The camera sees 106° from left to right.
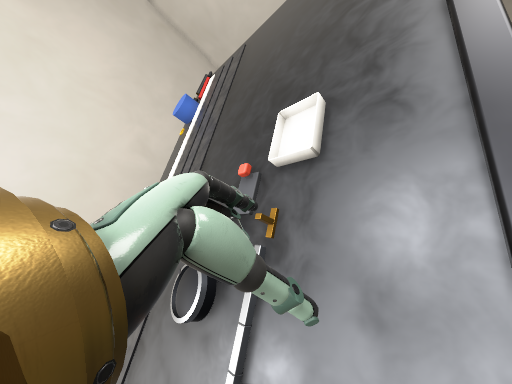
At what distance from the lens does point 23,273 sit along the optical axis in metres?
0.029

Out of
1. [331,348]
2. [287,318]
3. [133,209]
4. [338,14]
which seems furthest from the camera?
[338,14]

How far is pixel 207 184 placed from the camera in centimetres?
10.9

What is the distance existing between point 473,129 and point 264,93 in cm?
49.7

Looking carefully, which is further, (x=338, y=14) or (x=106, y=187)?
(x=106, y=187)

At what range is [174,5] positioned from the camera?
1746mm

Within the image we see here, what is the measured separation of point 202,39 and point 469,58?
7.827 feet

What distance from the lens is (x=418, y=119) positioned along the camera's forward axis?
25.0 centimetres

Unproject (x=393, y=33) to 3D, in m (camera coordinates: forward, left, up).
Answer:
(0.336, -0.241, 0.278)

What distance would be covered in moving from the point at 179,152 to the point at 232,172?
565 mm

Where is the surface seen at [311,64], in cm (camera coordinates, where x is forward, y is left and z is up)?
(47.6, -13.8, 31.6)

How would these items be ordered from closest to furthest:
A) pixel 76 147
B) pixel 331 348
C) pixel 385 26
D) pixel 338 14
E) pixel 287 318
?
1. pixel 331 348
2. pixel 287 318
3. pixel 385 26
4. pixel 338 14
5. pixel 76 147

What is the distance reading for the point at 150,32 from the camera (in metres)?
1.744

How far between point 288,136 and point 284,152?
4.1 centimetres

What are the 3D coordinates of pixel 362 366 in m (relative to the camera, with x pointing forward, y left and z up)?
(0.192, -0.107, -0.175)

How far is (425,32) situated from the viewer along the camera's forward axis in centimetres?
29.3

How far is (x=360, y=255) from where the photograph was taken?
23.3cm

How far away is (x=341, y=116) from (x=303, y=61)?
270mm

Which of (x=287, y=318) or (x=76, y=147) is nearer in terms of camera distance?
(x=287, y=318)

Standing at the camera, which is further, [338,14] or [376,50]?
[338,14]

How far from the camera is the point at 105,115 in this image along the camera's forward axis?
1.439m

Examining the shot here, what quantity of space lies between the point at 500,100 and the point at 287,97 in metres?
0.376

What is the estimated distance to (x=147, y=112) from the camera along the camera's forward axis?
1650 mm
